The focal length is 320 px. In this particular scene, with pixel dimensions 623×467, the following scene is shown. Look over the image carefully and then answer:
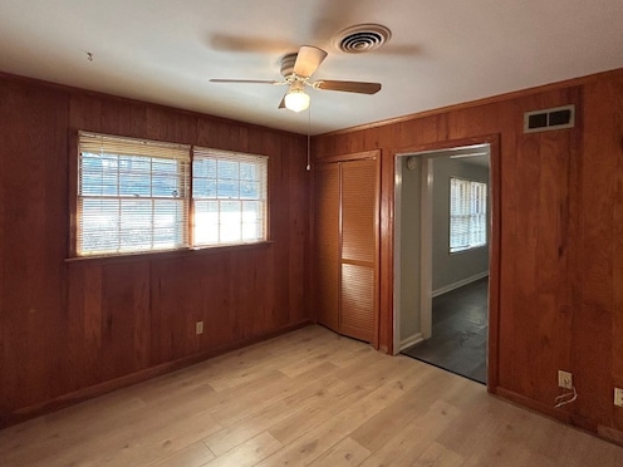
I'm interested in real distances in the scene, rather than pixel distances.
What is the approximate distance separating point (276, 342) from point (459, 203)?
4316 millimetres

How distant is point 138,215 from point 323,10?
7.17ft

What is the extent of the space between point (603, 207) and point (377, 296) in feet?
6.52

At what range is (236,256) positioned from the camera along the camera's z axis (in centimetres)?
346

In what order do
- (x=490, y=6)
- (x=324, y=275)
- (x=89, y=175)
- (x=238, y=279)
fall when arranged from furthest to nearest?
(x=324, y=275) → (x=238, y=279) → (x=89, y=175) → (x=490, y=6)

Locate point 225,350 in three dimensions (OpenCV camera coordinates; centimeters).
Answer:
(-93, 122, 341)

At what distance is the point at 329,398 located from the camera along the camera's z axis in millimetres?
2742

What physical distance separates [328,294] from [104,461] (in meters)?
2.73

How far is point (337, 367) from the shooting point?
326 cm

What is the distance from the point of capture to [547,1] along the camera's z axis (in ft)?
4.79

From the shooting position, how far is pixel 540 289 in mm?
2669

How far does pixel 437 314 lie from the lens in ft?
16.2

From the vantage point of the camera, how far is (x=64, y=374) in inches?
93.8

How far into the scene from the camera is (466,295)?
5852 millimetres

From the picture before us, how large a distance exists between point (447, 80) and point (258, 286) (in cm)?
269

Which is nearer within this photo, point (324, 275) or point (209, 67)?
point (209, 67)

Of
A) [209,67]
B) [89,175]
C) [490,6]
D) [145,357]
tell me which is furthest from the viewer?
[145,357]

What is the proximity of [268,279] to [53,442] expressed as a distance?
7.40 feet

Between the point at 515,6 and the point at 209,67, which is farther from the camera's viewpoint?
the point at 209,67

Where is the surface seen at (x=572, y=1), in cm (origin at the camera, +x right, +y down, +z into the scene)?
(113, -103, 147)

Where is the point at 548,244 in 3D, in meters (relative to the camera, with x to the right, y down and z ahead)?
(1.72, 0.06, 2.61)

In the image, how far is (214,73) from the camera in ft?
6.83

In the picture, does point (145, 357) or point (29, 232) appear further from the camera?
point (145, 357)
